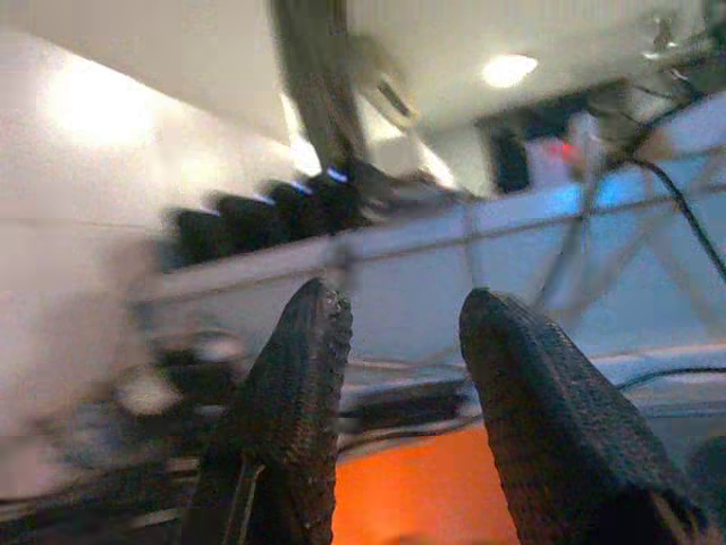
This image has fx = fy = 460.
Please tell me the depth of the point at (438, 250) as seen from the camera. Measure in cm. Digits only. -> 54.2
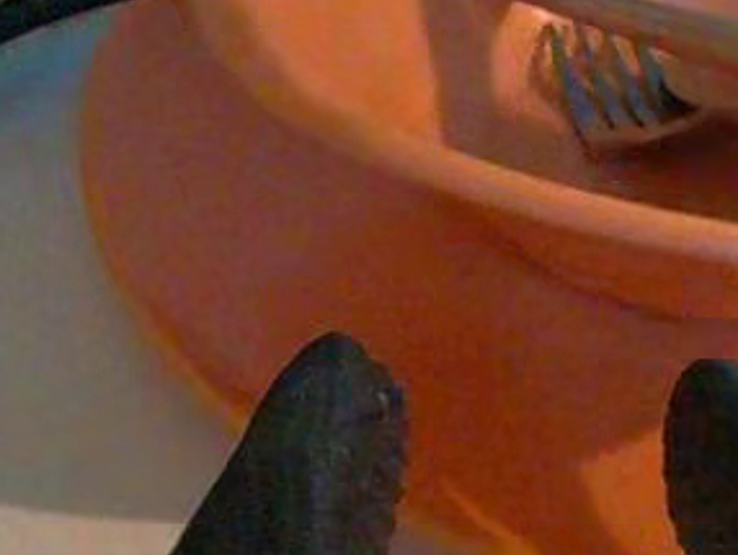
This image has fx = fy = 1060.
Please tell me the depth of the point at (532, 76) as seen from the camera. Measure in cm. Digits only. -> 21.8
